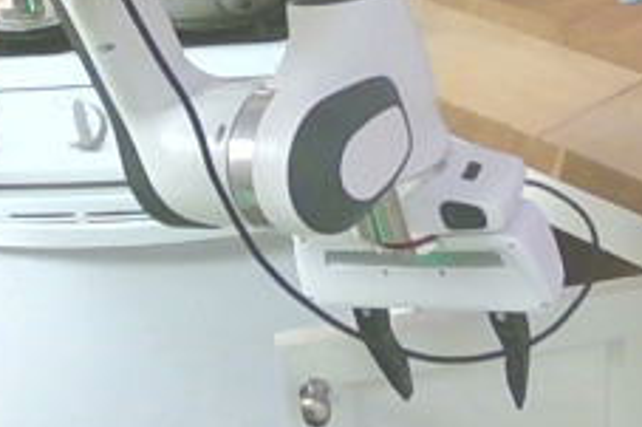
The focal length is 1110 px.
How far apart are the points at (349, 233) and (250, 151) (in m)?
0.174
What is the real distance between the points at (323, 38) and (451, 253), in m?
0.196
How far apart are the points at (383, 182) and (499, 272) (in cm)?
14.2
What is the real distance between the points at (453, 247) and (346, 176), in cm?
15.6
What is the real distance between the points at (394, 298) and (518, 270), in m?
0.106
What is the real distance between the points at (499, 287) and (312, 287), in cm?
15.1
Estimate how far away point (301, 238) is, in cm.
82.5
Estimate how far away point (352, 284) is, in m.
0.827
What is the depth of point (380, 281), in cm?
81.6
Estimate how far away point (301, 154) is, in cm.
64.2
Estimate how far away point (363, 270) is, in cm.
81.7
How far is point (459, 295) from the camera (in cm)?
79.4
